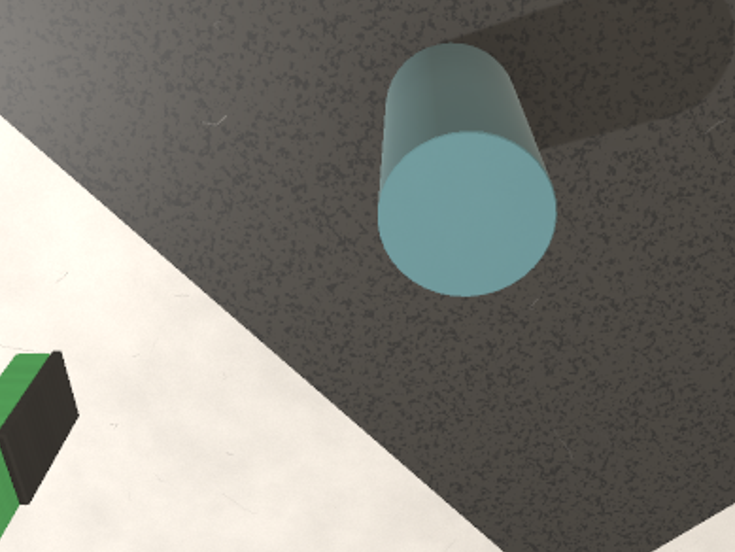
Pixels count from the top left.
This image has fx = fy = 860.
Please tell me the depth of the spot at pixel (380, 120) as seen from the camera.
[a] 285 millimeters
[b] 428 millimeters
[c] 126 millimeters
[d] 190 millimeters
a

Please tell me the depth of the cylinder seen at (461, 176) as seen from the camera.
[a] 199 millimeters
[b] 345 millimeters
a

Please tell me the depth of the spot at pixel (261, 57) as seen from the camera.
[a] 277 millimeters
[b] 421 millimeters
a

Please tell me the depth of the spot at pixel (352, 535) as seen from the camera.
[a] 1208 millimeters
[b] 671 millimeters
[c] 207 millimeters
[d] 373 millimeters
d

Please tell me the depth of the spot at pixel (395, 310) as seen from the camera.
[a] 562 millimeters
[b] 318 millimeters
b

Please tell me the depth of the spot at pixel (456, 169) as seen from the camera.
[a] 108 millimeters
[b] 198 millimeters
b

